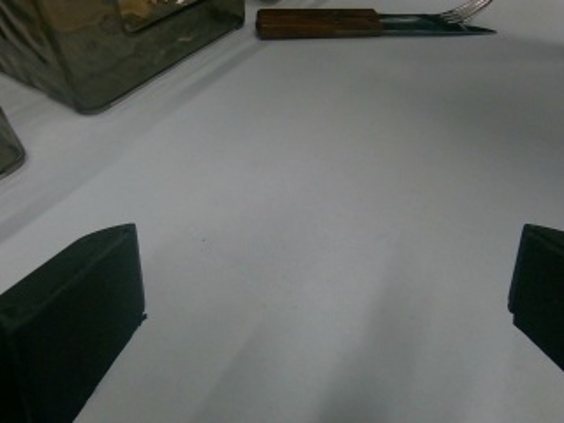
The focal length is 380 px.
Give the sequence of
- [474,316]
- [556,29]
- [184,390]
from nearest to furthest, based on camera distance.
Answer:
[184,390]
[474,316]
[556,29]

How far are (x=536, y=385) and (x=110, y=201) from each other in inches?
7.32

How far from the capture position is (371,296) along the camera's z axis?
15.3cm

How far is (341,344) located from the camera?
0.139 meters

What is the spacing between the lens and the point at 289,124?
0.219 m

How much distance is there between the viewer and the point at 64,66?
187 millimetres

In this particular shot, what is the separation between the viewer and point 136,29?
207 millimetres

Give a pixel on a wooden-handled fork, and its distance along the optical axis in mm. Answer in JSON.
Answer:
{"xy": [318, 22], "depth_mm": 284}

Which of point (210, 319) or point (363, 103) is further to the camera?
point (363, 103)

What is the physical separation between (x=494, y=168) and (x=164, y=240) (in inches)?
6.98

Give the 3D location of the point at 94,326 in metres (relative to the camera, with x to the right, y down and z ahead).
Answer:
(-0.035, 0.022, 0.073)

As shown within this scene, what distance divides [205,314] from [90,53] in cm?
14.2

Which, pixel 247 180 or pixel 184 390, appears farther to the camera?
pixel 247 180

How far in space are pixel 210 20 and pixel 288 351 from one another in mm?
218

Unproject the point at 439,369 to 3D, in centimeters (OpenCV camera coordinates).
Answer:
(5.7, 5.7, 13.6)

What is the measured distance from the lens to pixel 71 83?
0.637ft

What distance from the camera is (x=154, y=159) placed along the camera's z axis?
19.2cm

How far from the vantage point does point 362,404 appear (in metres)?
0.127
